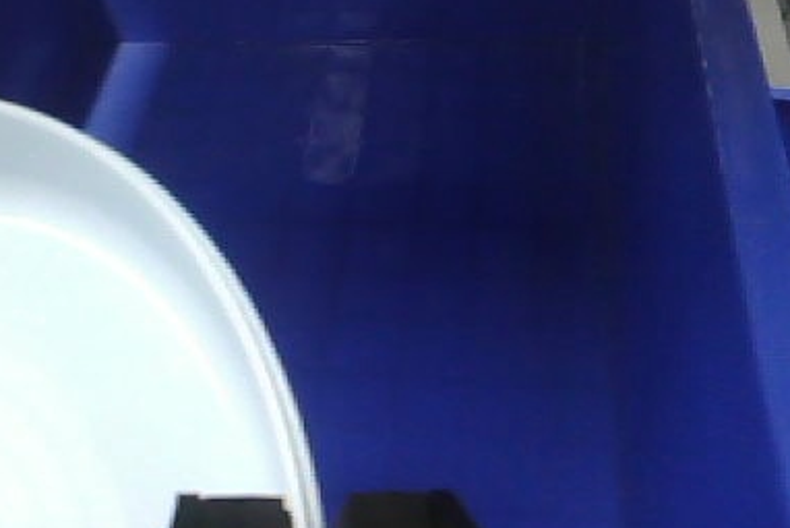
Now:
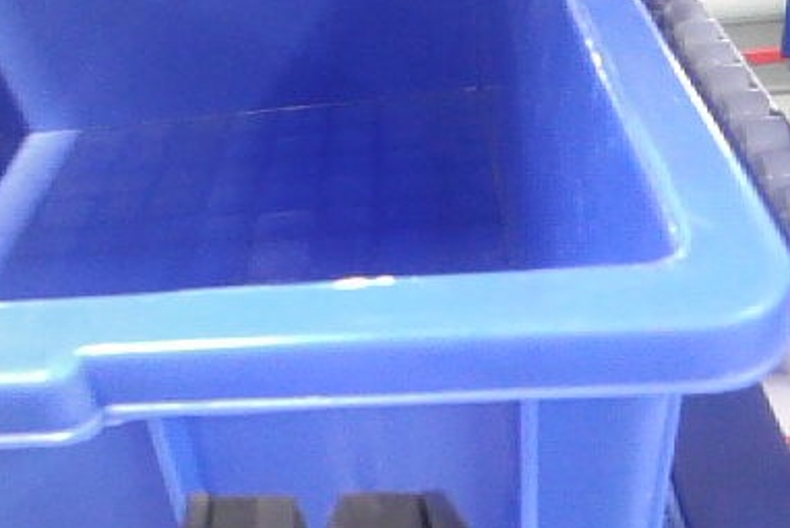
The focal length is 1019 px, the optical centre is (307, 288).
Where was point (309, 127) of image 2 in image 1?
[409, 73]
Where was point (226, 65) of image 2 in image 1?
out of view
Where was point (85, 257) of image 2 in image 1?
hidden
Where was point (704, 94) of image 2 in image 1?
out of view
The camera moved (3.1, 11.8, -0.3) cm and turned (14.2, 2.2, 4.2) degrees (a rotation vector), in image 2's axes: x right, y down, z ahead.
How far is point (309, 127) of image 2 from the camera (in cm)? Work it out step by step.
In image 1: (409, 73)
Lens distortion: small
Corrected for the turn = (409, 73) rotated by (-14.2, -2.2, -4.2) degrees = (361, 323)
Shift in y = 323 - 127 = 196 px
Pixels from centre = 323 - 288 = 35 px
Depth = (focal length * move down - pixels from centre * move ahead) / shift = (1019 * 11.8 - 35 * (-0.3)) / 196 = (12024.2 - (-10.5)) / 196 = 12034.7 / 196 = 61.4 cm
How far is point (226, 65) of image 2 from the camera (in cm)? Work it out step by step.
In image 1: out of view, so can't triangulate
Depth ≈ 62.8 cm
